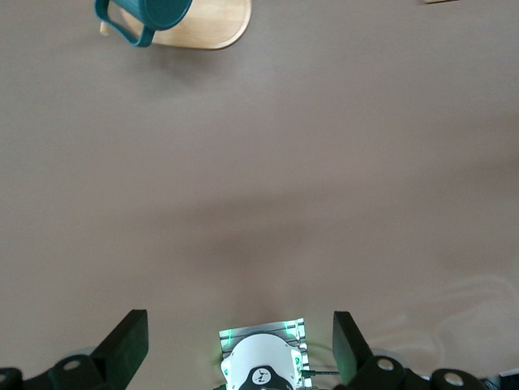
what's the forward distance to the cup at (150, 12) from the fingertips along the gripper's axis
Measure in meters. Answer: Estimated 0.173 m.
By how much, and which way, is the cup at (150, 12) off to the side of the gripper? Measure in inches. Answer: Around 4.1 in to the left.
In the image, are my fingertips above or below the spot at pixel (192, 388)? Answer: The fingertips appear above the spot at pixel (192, 388) in the image.
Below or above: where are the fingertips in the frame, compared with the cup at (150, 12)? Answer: The fingertips appear below the cup at (150, 12) in the frame.
